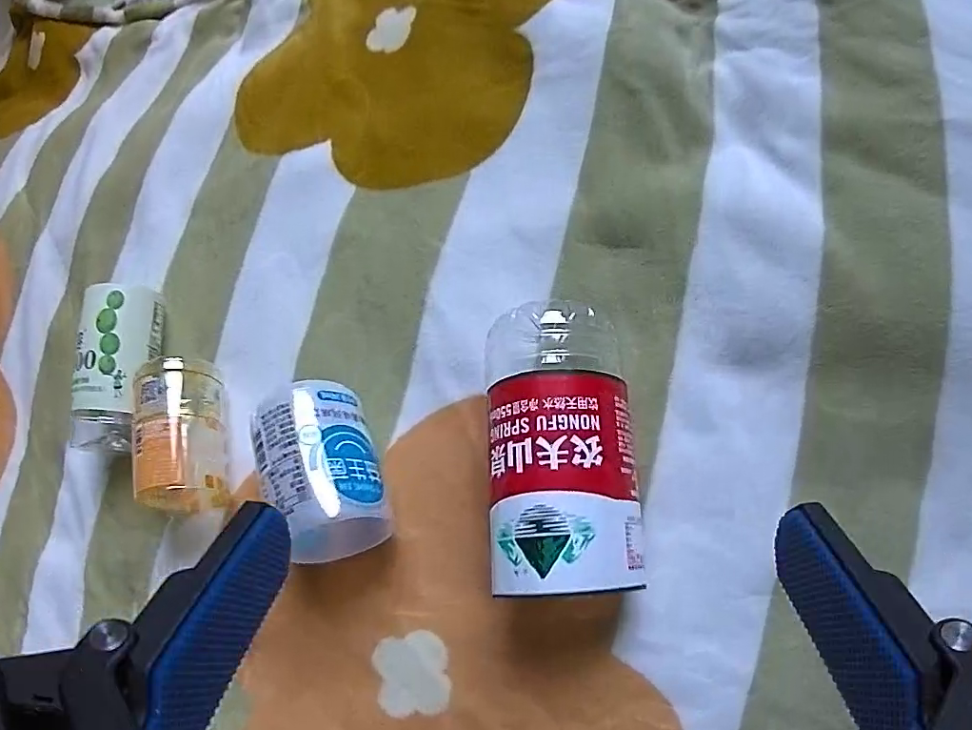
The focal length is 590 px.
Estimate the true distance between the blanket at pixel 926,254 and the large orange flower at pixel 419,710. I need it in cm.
~32.7 cm
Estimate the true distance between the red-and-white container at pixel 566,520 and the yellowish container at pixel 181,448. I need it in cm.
~20.5 cm
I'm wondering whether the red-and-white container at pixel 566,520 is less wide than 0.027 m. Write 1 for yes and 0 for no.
0
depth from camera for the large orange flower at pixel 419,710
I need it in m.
~0.236 m
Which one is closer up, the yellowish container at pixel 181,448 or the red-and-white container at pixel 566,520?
the red-and-white container
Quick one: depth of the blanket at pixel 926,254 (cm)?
~23.5 cm
